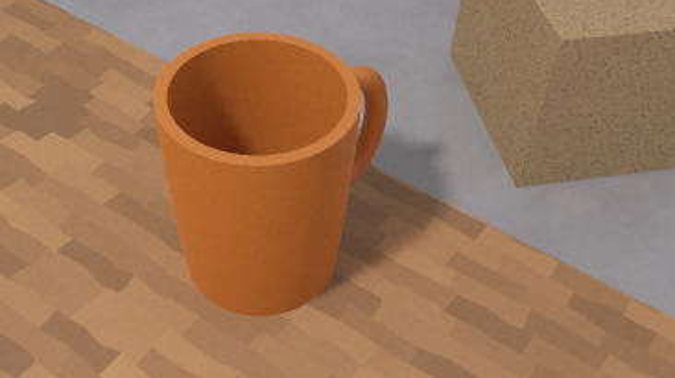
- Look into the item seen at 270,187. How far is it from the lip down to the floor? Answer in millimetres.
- 82 mm.
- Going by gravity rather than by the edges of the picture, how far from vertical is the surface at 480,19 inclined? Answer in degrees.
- 0 degrees.
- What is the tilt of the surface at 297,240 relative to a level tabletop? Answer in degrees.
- 87 degrees.
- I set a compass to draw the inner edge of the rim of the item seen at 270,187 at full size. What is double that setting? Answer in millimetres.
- 64 mm.
